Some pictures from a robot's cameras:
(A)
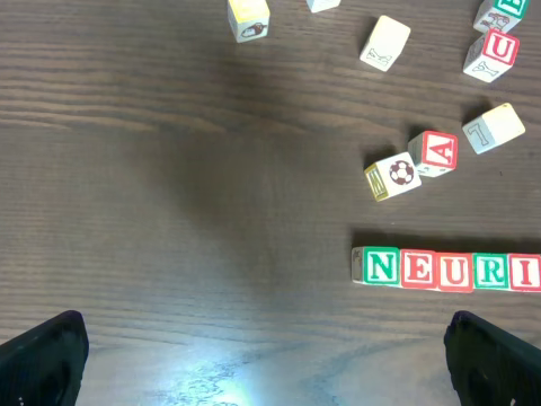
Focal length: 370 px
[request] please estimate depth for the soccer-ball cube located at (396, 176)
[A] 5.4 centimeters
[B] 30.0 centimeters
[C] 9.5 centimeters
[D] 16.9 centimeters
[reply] B
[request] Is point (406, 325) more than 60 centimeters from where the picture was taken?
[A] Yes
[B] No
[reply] B
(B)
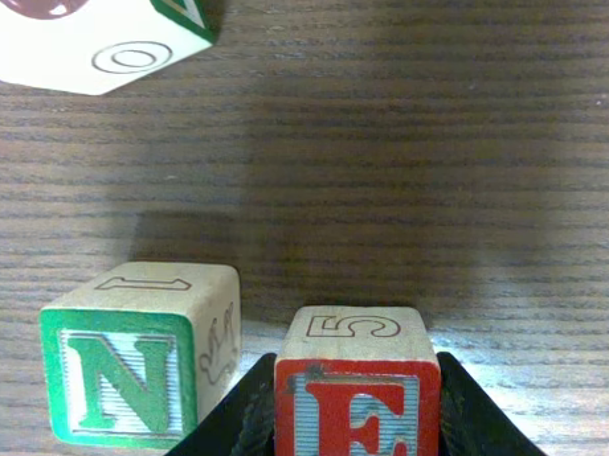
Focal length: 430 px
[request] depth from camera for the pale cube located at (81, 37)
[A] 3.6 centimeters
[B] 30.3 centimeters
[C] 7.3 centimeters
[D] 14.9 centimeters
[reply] C
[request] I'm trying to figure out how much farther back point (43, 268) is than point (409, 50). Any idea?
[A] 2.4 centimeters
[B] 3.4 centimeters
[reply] A
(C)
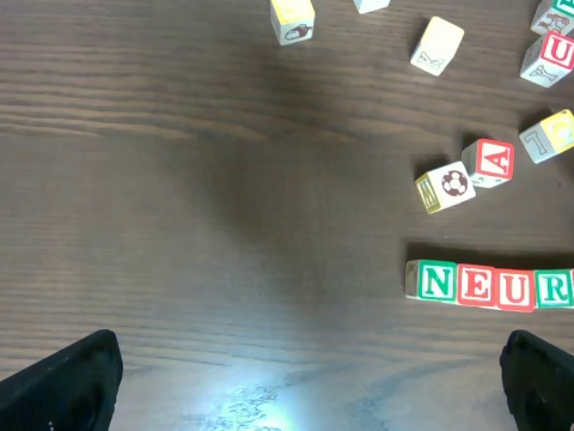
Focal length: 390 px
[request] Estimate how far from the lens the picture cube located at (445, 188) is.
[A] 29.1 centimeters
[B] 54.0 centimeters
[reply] A
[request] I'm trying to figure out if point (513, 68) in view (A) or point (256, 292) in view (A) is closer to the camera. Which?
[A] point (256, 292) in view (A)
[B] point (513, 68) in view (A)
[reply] A
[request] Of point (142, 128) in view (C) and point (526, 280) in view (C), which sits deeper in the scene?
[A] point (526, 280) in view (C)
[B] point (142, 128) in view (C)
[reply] B
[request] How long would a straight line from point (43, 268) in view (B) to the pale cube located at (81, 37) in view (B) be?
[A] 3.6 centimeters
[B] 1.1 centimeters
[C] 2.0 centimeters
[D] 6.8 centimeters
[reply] D
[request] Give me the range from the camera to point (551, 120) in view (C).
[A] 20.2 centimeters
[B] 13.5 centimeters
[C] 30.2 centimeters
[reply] C
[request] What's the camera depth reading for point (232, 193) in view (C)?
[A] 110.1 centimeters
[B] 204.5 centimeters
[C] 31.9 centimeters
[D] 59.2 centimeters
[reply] C
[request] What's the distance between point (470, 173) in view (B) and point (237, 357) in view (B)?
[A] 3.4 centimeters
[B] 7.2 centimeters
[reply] B
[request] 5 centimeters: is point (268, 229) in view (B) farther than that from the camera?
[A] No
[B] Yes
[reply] B
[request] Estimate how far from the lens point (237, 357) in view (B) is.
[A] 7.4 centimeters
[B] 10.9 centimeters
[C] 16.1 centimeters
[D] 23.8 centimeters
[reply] B
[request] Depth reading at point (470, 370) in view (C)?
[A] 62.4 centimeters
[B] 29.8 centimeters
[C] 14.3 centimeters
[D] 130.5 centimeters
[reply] B
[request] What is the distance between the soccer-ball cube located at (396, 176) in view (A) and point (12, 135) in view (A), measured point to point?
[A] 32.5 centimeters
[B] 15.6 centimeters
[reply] A
